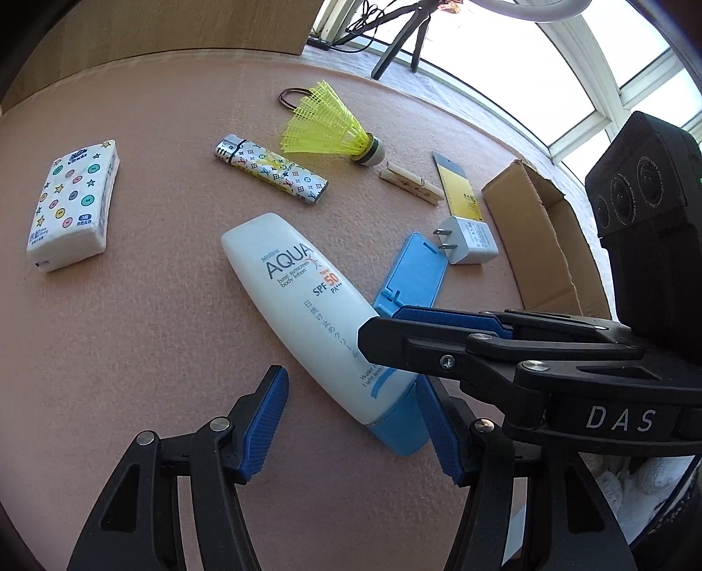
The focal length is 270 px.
Comparing how far the spot at pixel (144,378) and the spot at pixel (531,228) are from the camera, the farther is the spot at pixel (531,228).
From the camera's viewpoint, the closer of the spot at pixel (399,496) and the spot at pixel (342,152) is the spot at pixel (399,496).
The depth of the spot at pixel (467,301) is 20.1 centimetres.
The distance separating the spot at pixel (346,118) and the spot at pixel (531,228) is roughly 20.0 centimetres.
Looking at the spot at pixel (346,118) and the spot at pixel (136,343), the one further back is the spot at pixel (346,118).
